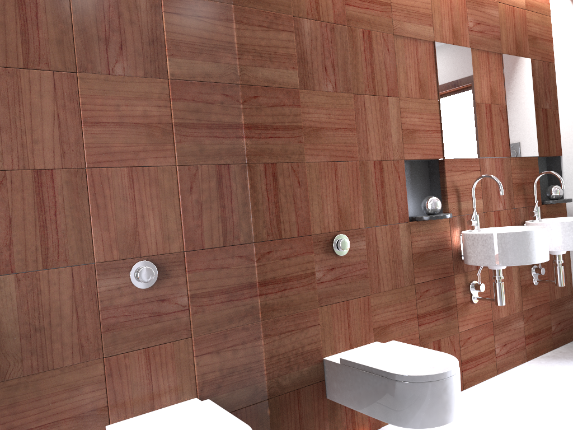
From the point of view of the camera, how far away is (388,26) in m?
1.32

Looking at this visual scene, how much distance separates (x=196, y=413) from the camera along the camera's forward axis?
1.62m

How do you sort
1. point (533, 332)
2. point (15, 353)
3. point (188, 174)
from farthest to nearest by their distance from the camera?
point (188, 174) → point (15, 353) → point (533, 332)

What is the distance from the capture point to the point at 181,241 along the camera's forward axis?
1.82 meters

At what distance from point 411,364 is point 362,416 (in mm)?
299

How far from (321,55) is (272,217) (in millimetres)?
619

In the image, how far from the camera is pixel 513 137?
1058 millimetres

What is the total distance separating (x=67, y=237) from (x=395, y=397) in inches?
44.5

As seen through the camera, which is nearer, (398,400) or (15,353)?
(398,400)

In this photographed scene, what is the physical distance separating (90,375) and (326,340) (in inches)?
30.9

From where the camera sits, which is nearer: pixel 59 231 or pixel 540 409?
pixel 540 409

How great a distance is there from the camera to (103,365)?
5.44ft

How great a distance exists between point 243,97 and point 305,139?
0.44 meters

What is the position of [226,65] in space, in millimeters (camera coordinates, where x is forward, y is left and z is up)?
(1951, 237, 586)

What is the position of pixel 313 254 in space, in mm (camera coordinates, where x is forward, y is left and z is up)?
(1674, -90, -133)

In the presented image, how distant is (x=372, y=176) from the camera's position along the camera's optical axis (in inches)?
55.6

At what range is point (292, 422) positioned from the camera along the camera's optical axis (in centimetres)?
186

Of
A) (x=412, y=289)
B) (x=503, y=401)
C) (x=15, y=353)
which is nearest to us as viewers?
(x=503, y=401)

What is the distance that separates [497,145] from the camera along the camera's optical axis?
1088 millimetres

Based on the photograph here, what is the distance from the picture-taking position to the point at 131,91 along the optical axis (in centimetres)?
174

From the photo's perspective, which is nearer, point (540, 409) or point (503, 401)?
point (540, 409)

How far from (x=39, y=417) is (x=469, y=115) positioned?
152 cm

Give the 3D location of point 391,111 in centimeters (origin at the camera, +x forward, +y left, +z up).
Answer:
(134, -28, 28)
